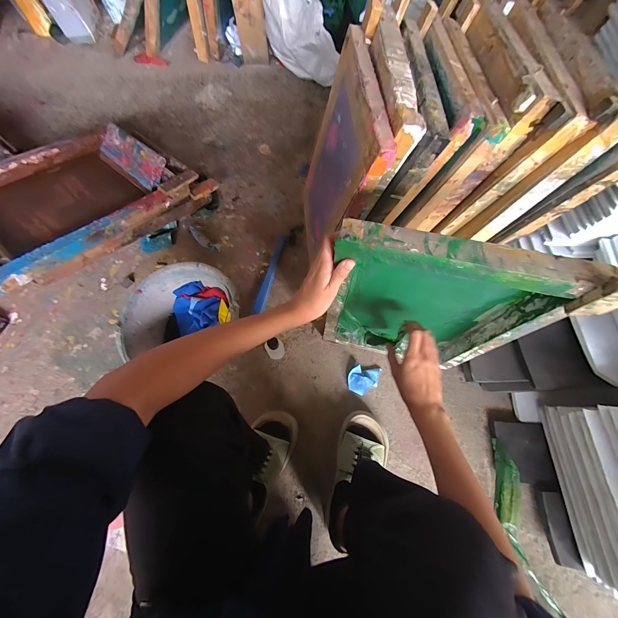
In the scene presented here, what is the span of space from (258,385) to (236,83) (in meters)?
1.13

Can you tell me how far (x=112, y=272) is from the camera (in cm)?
77.4

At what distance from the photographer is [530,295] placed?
0.38m

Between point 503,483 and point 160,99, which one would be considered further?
point 160,99

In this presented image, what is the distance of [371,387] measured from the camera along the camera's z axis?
64.1 cm

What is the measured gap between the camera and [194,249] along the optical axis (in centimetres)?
78.3

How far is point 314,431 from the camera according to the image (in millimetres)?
626

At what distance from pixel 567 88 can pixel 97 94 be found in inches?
56.53

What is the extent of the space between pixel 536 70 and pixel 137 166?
848 millimetres

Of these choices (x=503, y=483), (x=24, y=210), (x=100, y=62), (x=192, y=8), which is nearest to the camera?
(x=503, y=483)

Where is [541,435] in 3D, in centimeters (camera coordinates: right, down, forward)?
(49.9, 27.1, 58.5)

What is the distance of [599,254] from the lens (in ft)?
1.82

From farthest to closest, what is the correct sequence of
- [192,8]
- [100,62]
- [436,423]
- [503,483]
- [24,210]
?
[100,62]
[192,8]
[24,210]
[503,483]
[436,423]

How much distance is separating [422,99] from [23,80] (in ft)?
5.08

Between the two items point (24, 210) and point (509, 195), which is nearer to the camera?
point (509, 195)

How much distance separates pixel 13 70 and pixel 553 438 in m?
2.17

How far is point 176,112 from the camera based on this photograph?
38.86 inches

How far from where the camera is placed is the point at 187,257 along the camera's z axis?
780mm

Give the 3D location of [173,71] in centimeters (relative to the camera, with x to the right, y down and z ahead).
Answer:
(-52.5, -92.1, 105.9)

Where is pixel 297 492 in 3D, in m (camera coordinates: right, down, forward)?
(-0.024, 0.391, 0.583)

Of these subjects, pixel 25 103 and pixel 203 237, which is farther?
pixel 25 103

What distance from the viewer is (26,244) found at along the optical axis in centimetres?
60.8

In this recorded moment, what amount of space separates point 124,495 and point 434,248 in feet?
1.20
